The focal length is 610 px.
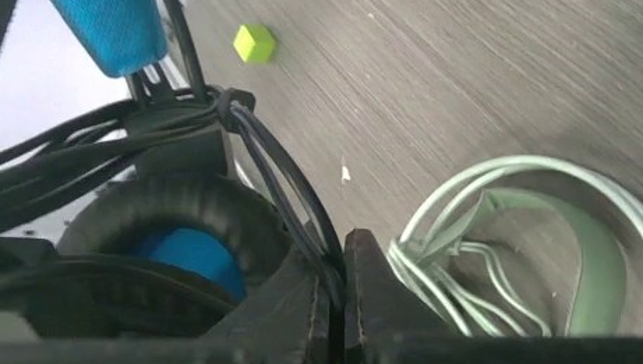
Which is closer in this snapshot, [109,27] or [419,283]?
[109,27]

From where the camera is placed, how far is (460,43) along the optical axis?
391mm

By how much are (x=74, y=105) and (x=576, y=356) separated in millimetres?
857

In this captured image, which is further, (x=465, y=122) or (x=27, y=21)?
(x=27, y=21)

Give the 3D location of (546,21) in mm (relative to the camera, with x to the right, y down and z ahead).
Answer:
(131, -93, 341)

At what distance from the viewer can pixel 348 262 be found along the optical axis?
113 millimetres

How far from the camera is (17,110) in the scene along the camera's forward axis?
775 millimetres

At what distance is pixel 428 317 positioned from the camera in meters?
0.086

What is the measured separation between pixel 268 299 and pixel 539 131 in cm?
29.6

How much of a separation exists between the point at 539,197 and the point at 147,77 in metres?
0.224

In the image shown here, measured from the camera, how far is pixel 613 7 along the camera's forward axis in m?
0.309

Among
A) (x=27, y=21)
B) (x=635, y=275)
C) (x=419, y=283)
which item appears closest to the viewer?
(x=635, y=275)

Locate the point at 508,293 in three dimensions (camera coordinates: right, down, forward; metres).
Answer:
(0.118, 0.070, 0.375)

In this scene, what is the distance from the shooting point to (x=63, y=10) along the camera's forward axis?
23.8 cm

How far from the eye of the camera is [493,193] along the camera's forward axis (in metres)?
0.363

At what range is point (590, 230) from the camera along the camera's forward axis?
0.329 metres

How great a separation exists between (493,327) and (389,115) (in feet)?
0.559

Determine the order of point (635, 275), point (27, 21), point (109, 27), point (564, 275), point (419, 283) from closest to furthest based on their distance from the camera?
point (109, 27)
point (635, 275)
point (564, 275)
point (419, 283)
point (27, 21)

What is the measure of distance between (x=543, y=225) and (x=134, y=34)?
253 mm

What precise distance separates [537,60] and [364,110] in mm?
155

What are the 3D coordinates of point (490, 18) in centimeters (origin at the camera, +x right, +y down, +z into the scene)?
(10.7, -10.3, 37.1)

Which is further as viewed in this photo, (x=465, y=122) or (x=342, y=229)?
(x=342, y=229)

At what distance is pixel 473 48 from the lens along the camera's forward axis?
38.3 centimetres
